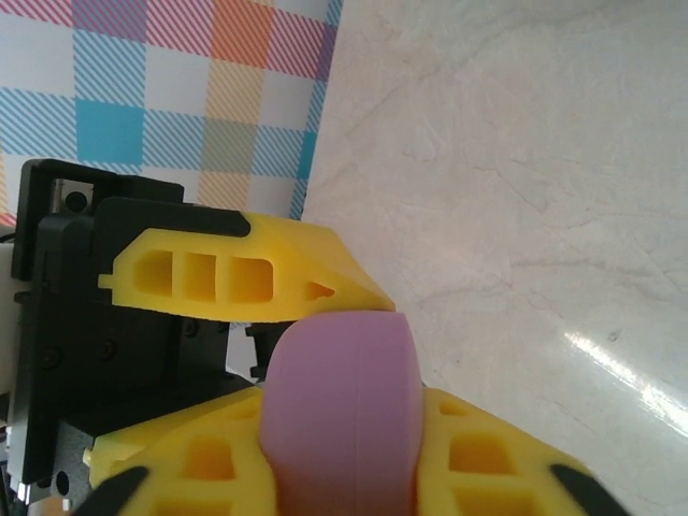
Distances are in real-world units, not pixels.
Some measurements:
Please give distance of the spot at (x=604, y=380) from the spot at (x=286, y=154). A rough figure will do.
That's roughly 60 cm.
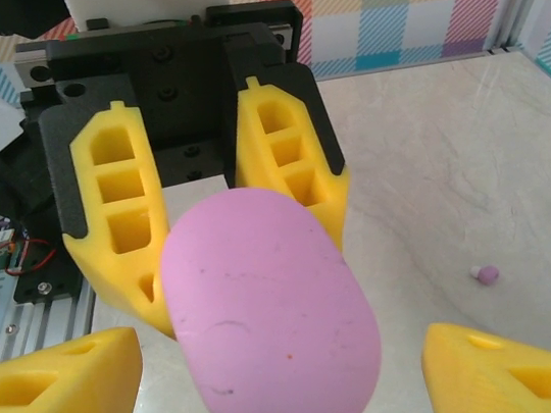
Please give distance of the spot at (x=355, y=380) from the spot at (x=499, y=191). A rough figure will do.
That's roughly 50 cm.
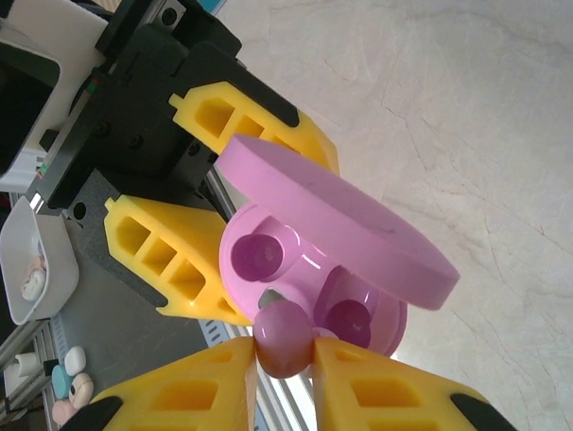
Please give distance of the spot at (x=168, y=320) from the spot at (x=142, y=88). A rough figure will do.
That's roughly 49 cm.
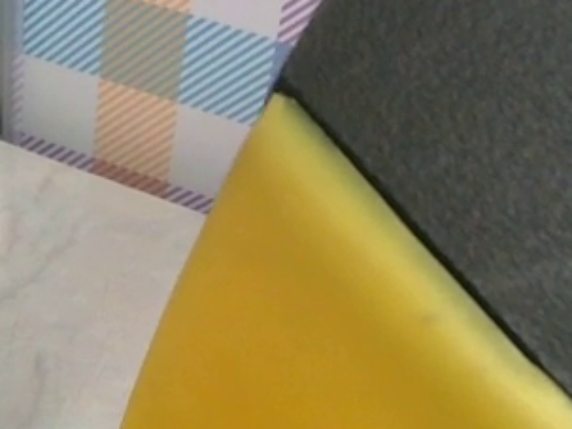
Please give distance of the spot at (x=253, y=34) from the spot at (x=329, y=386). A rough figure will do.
That's roughly 65 cm.
